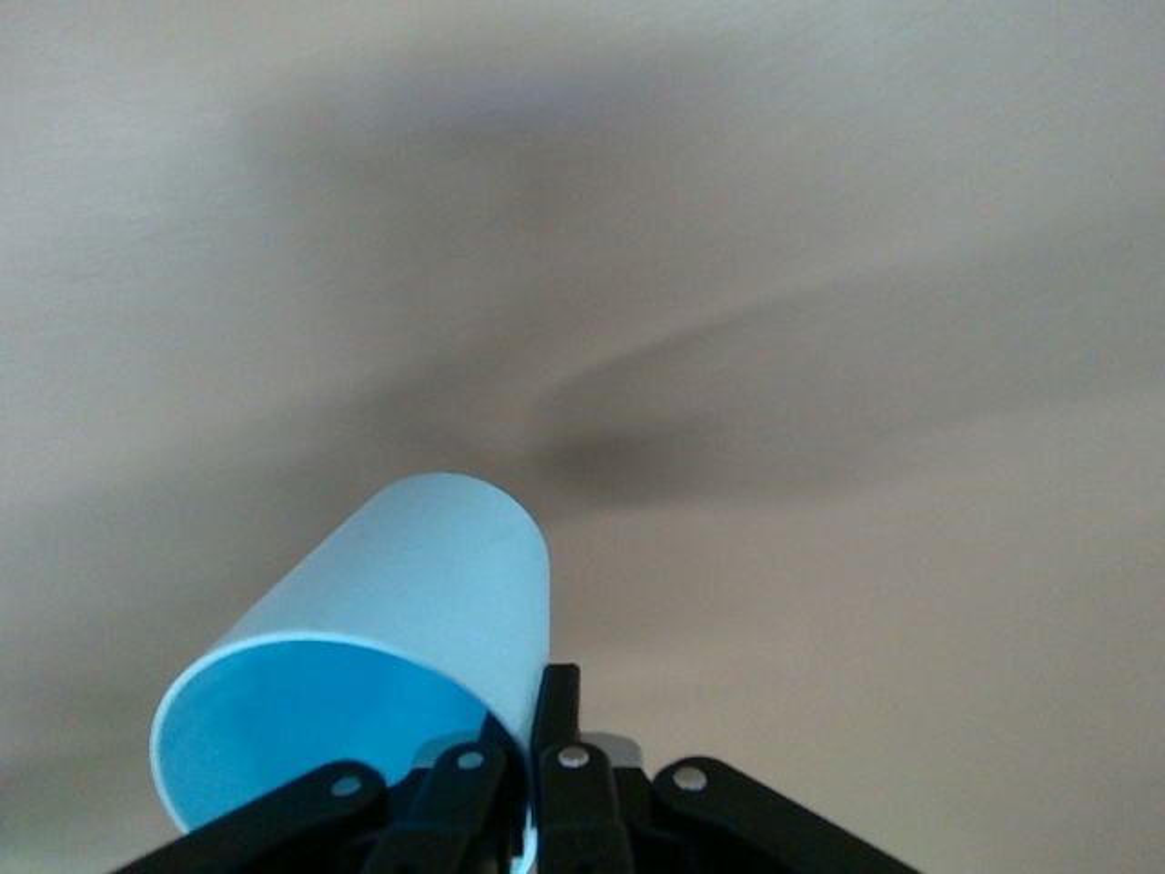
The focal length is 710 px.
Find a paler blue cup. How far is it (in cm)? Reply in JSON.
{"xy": [406, 632], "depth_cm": 12.1}
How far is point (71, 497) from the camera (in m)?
0.285
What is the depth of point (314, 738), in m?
0.167
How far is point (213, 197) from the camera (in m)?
0.218
